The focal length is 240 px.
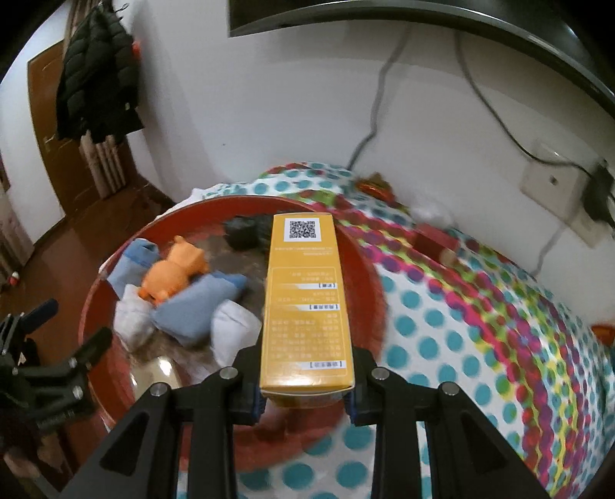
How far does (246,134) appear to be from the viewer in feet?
1.800

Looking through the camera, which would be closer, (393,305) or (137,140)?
(393,305)

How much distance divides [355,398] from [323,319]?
0.031 m

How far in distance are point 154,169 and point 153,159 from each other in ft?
0.381

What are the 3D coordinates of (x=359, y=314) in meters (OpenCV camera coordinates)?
(0.055, 0.048, 0.221)

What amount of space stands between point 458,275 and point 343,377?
0.892ft

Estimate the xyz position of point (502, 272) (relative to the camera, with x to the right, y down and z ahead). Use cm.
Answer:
(29.8, 1.1, 26.0)

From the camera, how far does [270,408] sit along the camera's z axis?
6.48 inches

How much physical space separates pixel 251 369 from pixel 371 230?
0.280 metres

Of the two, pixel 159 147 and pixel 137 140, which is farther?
pixel 137 140

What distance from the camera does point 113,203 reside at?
1.772 m

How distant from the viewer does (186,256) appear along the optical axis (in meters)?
0.229

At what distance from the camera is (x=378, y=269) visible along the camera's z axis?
0.270 metres

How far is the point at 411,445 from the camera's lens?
0.141ft

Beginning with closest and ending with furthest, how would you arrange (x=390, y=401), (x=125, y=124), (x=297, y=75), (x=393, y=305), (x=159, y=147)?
(x=390, y=401) < (x=393, y=305) < (x=297, y=75) < (x=125, y=124) < (x=159, y=147)

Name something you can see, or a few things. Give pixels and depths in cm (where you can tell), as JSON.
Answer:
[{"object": "bedcover", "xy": [480, 314], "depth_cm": 21.8}, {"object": "yellow box", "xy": [306, 303], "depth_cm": 8.6}, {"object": "socket", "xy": [549, 179]}, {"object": "small red box", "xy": [434, 238], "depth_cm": 26.9}]

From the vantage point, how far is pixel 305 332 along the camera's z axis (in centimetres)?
7.9

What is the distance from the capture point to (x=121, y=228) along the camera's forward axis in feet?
4.785
